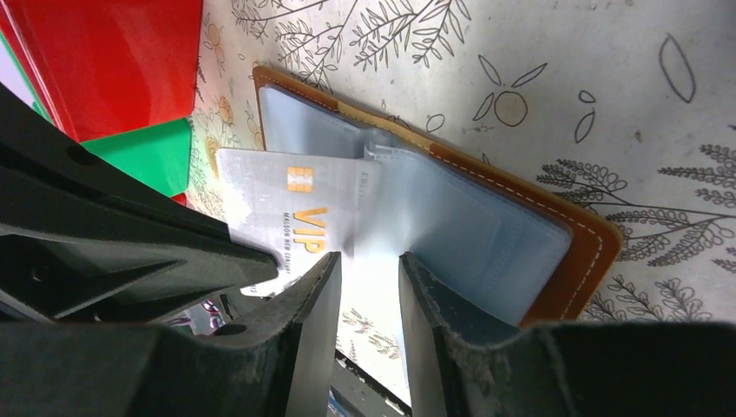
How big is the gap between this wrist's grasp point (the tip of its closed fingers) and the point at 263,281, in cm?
4.7

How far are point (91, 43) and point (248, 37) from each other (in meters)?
0.077

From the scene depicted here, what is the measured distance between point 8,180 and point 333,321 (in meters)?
0.107

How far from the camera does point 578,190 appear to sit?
93mm

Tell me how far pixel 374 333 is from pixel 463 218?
0.361ft

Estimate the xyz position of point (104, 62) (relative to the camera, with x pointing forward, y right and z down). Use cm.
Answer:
(19.1, -13.7, -7.7)

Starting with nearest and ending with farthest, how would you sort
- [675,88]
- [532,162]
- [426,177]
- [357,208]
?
[675,88], [532,162], [426,177], [357,208]

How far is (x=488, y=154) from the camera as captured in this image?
4.25 inches

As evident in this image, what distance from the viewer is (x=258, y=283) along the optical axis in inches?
6.30

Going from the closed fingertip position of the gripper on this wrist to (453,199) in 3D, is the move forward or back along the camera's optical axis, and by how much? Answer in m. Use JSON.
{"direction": "back", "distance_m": 0.032}

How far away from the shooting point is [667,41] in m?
0.070

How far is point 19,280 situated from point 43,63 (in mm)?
104

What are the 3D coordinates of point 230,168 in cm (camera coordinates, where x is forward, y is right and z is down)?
(13.1, -5.0, -1.5)

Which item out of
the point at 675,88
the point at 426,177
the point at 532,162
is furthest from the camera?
the point at 426,177

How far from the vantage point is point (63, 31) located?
6.56 inches

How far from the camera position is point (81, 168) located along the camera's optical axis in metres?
0.129

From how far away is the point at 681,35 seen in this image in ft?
0.225

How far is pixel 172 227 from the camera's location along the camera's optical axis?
14.0cm

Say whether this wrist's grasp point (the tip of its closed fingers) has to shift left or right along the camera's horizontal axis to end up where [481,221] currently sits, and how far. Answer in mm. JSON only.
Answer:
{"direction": "right", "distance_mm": 34}

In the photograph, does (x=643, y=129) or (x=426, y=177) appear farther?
(x=426, y=177)

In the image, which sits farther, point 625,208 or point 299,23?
point 299,23

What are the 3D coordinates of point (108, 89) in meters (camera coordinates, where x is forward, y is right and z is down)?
(0.204, -0.144, -0.068)

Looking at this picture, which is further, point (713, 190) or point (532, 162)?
point (532, 162)

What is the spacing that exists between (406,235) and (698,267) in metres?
0.084

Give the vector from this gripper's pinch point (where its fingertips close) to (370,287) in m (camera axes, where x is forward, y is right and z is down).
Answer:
(0.024, 0.000, 0.016)

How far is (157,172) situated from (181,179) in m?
0.032

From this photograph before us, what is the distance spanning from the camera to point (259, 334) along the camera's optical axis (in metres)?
0.068
